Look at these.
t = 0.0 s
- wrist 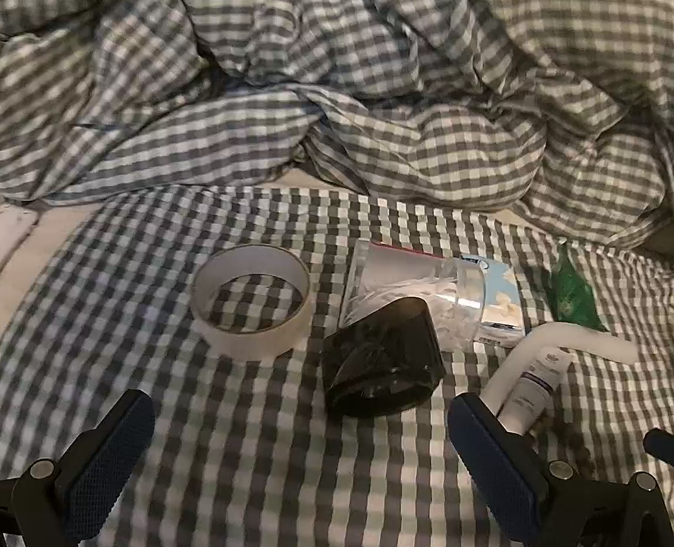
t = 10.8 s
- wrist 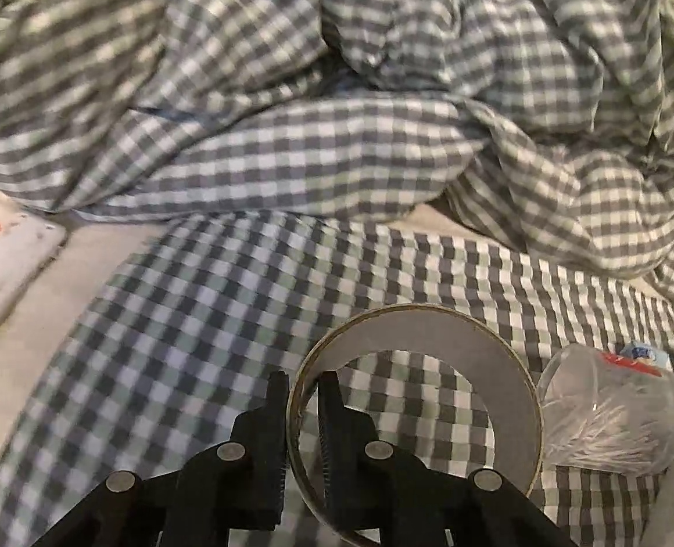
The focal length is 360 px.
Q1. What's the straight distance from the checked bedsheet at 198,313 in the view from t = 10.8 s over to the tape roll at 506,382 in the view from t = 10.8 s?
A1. 15.6 cm.

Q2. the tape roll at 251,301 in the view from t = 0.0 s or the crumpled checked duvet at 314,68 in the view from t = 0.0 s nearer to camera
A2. The tape roll.

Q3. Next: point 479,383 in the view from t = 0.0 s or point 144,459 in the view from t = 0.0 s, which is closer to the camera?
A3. Point 144,459 in the view from t = 0.0 s.

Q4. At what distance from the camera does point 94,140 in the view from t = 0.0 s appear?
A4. 27.6 cm.

